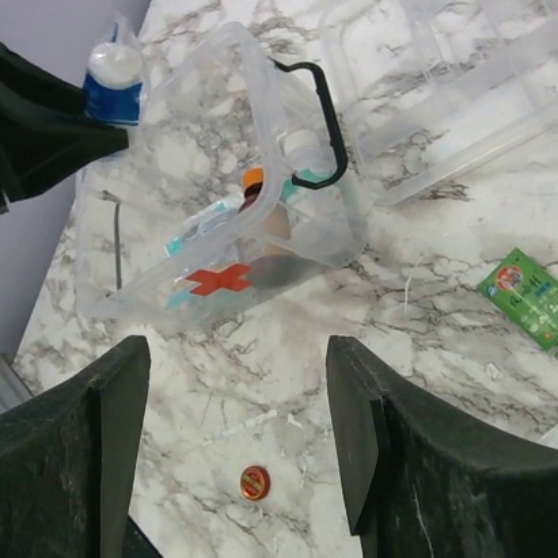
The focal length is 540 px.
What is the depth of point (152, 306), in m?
0.43
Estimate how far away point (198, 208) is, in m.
0.56
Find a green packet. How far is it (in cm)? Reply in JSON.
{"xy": [535, 300], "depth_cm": 29.9}
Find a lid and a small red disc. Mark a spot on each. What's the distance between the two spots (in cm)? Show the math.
Lid: at (456, 60), depth ≈ 39.3 cm
Small red disc: at (254, 477), depth ≈ 42.4 cm
Difference in the image plane ≈ 35.3 cm
Depth difference = 42.4 − 39.3 = 3.1 cm
Straight-line distance = √(difference in the image plane² + depth difference²) = √(35.3² + 3.1²) = 35.4 cm
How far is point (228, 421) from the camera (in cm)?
46.2
